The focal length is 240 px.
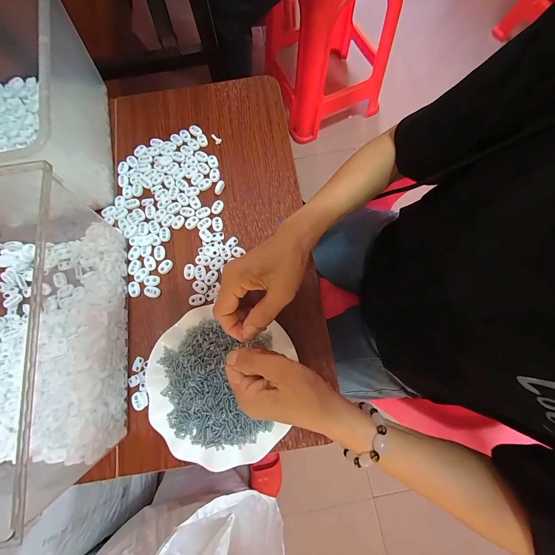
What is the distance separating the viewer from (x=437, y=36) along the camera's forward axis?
1.416 metres

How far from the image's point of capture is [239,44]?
0.665 metres

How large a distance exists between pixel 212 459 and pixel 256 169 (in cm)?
40.1

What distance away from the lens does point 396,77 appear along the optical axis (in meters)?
1.473

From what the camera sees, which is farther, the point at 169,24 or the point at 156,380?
the point at 169,24

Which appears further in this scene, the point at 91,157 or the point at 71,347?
the point at 91,157

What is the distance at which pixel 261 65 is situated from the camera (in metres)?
1.133

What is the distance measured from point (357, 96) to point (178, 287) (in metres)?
0.985

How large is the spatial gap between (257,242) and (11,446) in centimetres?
37.8

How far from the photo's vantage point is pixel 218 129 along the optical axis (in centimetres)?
40.8

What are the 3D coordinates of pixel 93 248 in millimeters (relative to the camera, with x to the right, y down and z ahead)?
(-256, -40, 338)

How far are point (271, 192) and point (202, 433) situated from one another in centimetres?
34.0

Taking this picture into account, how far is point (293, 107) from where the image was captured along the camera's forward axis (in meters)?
0.917

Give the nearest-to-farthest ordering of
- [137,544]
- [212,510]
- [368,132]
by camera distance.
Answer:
[212,510], [137,544], [368,132]

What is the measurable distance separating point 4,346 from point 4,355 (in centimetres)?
1.3

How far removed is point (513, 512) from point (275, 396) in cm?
22.6

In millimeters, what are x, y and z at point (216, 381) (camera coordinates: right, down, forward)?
(-77, 131, 307)

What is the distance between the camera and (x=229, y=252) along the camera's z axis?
1.167ft

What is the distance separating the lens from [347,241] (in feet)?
1.667

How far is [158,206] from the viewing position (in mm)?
372

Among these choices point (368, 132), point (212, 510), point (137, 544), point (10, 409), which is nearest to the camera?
point (10, 409)

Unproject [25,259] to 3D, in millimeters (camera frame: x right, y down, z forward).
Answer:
(-357, -25, 345)

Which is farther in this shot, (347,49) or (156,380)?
(347,49)
